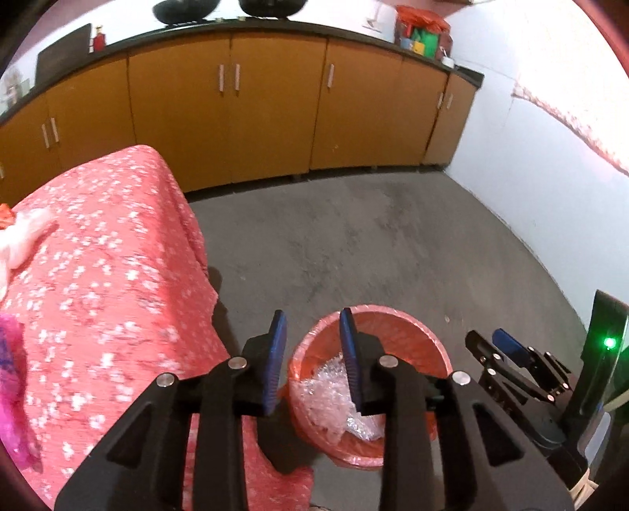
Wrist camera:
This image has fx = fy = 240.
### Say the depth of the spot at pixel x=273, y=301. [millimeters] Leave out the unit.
711

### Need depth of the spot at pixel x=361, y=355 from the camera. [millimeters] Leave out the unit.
87

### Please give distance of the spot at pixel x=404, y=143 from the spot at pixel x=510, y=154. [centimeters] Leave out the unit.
73.4

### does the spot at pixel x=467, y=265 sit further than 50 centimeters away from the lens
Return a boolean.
true

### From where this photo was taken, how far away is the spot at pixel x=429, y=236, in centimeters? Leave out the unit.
101.2

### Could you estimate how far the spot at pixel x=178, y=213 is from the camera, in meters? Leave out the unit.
0.412

